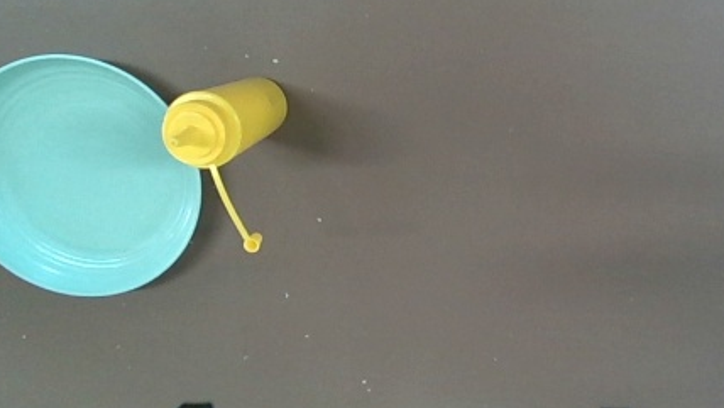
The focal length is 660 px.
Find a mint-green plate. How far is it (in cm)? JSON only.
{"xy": [66, 185], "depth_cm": 53.8}
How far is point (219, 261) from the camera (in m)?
0.56
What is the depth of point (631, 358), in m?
0.60
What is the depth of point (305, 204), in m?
0.55
